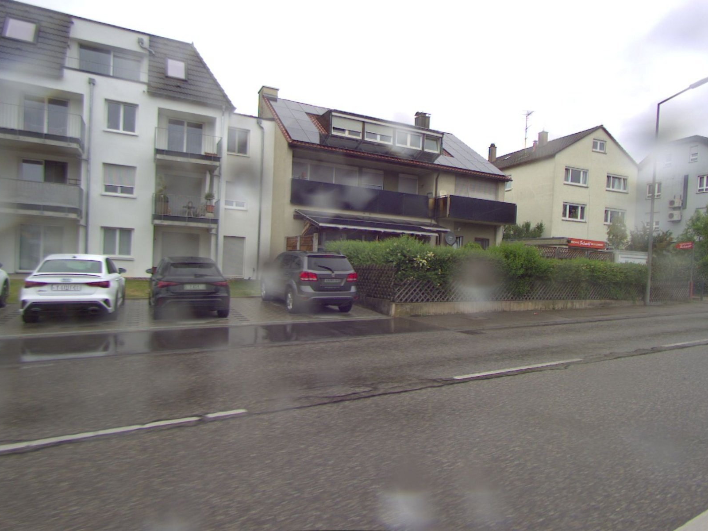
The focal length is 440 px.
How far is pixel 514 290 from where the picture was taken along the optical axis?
48.6ft

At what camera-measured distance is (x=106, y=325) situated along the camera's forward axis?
912cm

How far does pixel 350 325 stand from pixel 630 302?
1338cm

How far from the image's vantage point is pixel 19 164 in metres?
19.4

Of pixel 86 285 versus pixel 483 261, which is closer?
pixel 86 285

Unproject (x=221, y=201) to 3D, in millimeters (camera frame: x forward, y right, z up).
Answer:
(22083, -6750, 3157)

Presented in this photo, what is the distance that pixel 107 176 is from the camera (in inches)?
786

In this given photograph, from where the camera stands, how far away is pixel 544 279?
15.4 meters

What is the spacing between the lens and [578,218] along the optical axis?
34949 mm

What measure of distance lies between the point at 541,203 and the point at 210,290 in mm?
30749

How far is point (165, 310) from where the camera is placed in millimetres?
10948

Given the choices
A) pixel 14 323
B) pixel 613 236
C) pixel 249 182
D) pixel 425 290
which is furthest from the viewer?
pixel 613 236

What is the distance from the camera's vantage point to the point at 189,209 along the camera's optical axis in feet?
71.1

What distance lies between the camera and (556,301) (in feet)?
52.7

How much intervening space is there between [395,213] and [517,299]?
11184 millimetres

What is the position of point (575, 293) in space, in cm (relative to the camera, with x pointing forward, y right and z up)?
(1675, 840, -101)

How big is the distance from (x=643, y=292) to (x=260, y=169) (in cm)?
1920

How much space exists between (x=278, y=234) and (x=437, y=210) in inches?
374

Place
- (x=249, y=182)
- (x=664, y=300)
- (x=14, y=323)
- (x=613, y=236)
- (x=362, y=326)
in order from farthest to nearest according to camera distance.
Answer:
1. (x=613, y=236)
2. (x=249, y=182)
3. (x=664, y=300)
4. (x=362, y=326)
5. (x=14, y=323)

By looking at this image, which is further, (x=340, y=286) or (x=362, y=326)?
(x=362, y=326)

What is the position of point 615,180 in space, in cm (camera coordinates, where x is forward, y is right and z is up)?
(3698, 2187, 682)

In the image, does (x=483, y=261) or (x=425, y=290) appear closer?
(x=425, y=290)

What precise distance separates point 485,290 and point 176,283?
30.5ft
